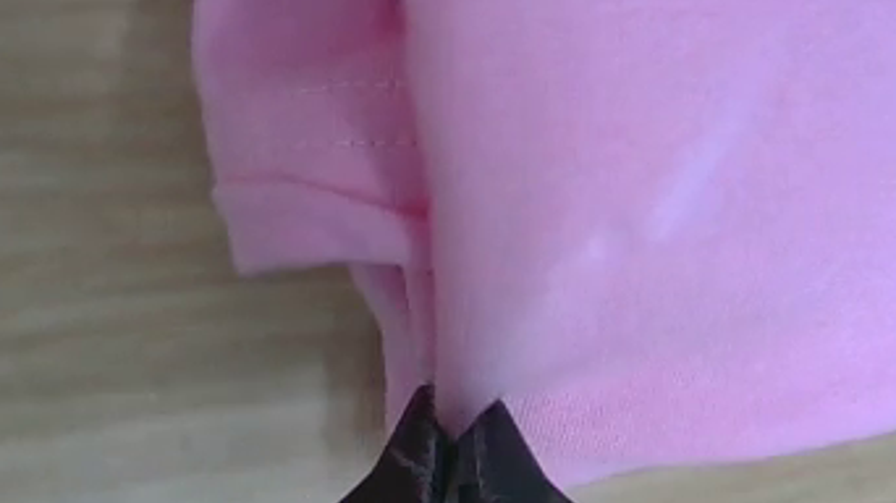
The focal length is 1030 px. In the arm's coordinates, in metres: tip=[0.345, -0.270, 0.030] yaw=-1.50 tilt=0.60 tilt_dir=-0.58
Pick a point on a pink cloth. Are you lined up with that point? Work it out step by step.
Pink cloth: at (761, 53)
Going straight down, the gripper lands at: (427, 380)
Gap right in the image: about 0.049 m
Gap up in the image: about 0.049 m
Image right, in the arm's axes = (cos(yaw), sin(yaw)) = (cos(-1.50), sin(-1.50)) = (0.071, -0.997)
Image up, in the arm's axes = (-sin(yaw), cos(yaw)) = (0.997, 0.071)
Move = gap right * image right + gap up * image up = 0.049 * (0.071, -0.997) + 0.049 * (0.997, 0.071) = (0.052, -0.045) m
Goal = tip + move = (0.345, -0.270) + (0.052, -0.045) = (0.397, -0.315) m
Length of the move = sqrt(0.052^2 + (-0.045)^2) = 0.069 m
Lined up (within 0.02 m)? 0.069 >= 0.02, so no
